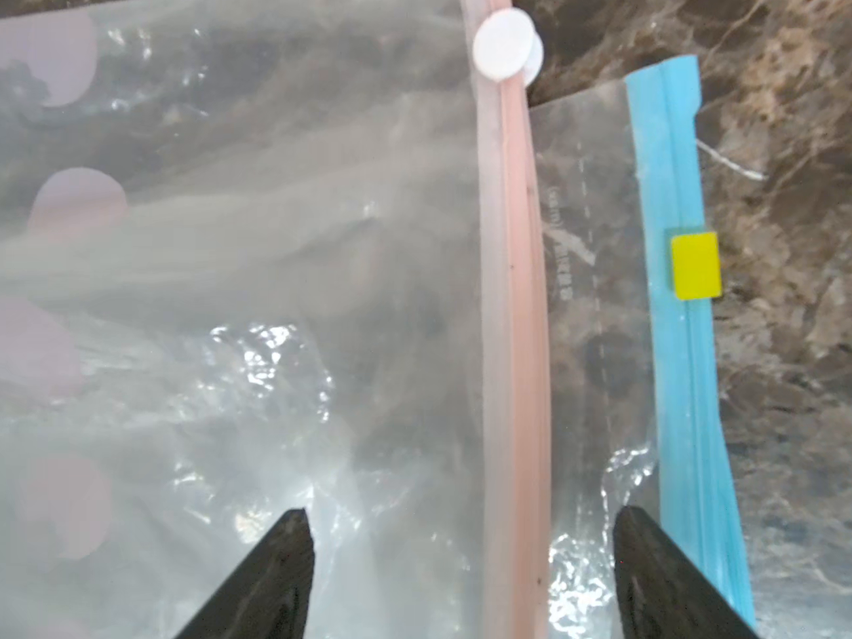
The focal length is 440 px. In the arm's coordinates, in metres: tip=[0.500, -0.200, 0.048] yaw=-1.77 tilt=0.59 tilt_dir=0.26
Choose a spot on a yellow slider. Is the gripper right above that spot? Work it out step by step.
Yellow slider: pixel (696, 267)
Going straight down, the gripper lands at: (493, 482)
Gap right in the picture ≈ 0.052 m
Gap up in the picture ≈ 0.054 m
Picture right, in the arm's axes = (cos(yaw), sin(yaw)) = (cos(-1.77), sin(-1.77)) = (-0.198, -0.980)
Picture up, in the arm's axes = (-sin(yaw), cos(yaw)) = (0.980, -0.198)
Move = gap right × picture right + gap up × picture up = 0.052 × (-0.198, -0.980) + 0.054 × (0.980, -0.198) = (0.043, -0.062) m
Goal = tip + move = (0.500, -0.200) + (0.043, -0.062) = (0.543, -0.262) m
Distance to move = √(0.043² + (-0.062)²) = 0.075 m
Lined up (within 0.02 m)? 0.075 ≥ 0.02, so no
